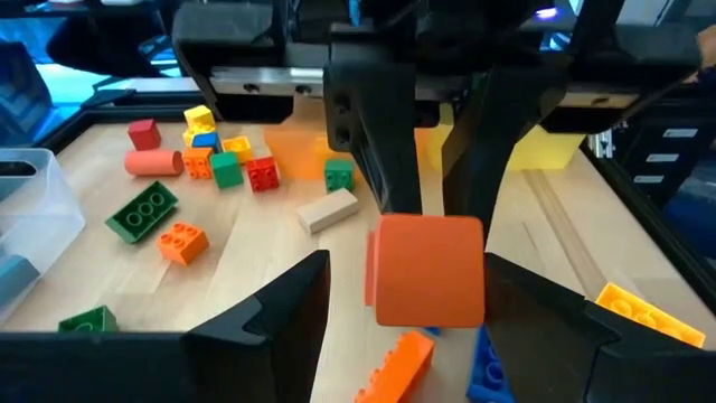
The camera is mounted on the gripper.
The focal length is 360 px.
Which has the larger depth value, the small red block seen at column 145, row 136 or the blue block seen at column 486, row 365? small red block
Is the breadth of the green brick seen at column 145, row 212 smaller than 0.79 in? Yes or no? No
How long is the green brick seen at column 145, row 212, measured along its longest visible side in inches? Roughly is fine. 3
